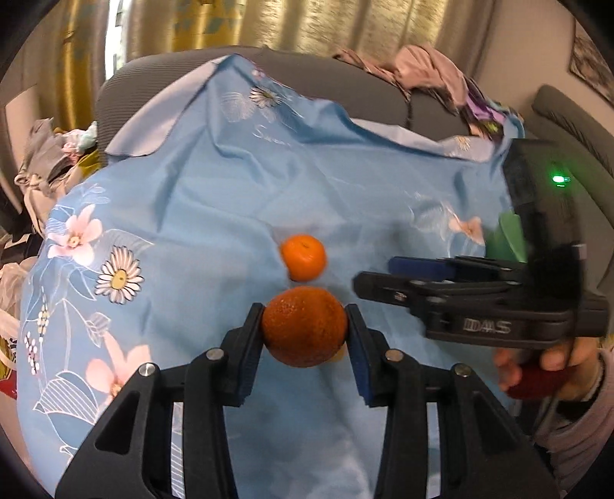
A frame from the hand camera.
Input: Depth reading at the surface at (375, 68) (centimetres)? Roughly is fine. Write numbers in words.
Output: forty-five centimetres
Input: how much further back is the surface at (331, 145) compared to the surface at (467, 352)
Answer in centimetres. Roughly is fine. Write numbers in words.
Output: twenty-eight centimetres
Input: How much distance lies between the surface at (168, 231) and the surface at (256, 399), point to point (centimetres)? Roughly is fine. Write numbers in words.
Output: nineteen centimetres
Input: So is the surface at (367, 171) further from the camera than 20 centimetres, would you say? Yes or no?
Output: yes
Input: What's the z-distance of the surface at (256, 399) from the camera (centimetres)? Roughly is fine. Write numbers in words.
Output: fourteen centimetres
